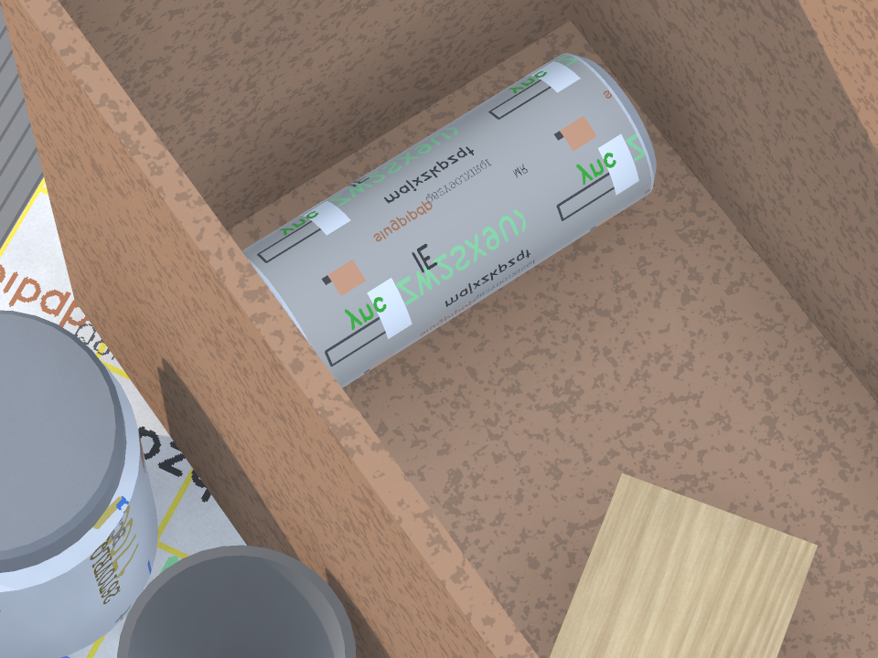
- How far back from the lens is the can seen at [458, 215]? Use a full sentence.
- From the lens, the can seen at [458, 215] is about 943 mm away.
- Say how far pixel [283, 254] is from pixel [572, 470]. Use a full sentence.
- distance from pixel [283, 254] to pixel [572, 470] is roughly 116 mm
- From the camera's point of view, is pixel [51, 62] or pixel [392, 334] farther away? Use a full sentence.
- Comparing pixel [392, 334] with pixel [51, 62], the object at greater depth is pixel [392, 334].
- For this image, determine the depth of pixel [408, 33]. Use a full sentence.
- In camera coordinates, pixel [408, 33] has a depth of 958 mm.
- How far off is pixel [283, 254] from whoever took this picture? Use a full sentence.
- Pixel [283, 254] lies at roughly 938 mm from the camera.
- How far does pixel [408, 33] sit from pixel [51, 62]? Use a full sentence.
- Measured point to point, pixel [51, 62] and pixel [408, 33] are 192 mm apart.
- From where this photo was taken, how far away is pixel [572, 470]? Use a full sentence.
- The distance between the lens and pixel [572, 470] is 965 mm.
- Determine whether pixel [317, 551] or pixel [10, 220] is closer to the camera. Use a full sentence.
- Pixel [317, 551] and pixel [10, 220] differ in depth, and the closer of them is pixel [317, 551].
